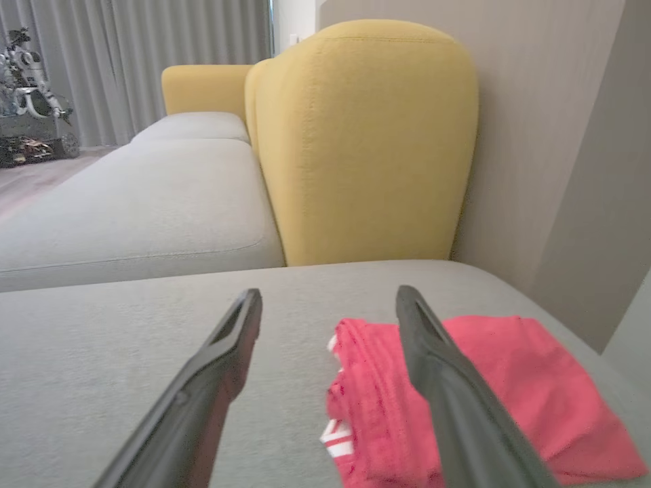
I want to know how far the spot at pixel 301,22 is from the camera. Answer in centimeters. It's 192.4 cm away.
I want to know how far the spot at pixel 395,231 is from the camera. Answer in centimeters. It's 57.0 cm away.
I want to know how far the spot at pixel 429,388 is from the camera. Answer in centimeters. It's 7.9 cm away.
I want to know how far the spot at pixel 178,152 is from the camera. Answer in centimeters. It's 119.0 cm away.
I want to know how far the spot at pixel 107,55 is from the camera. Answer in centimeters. It's 307.1 cm away.
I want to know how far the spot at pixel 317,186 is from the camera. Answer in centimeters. It's 52.3 cm away.
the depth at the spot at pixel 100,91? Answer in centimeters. About 315.8 cm from the camera.
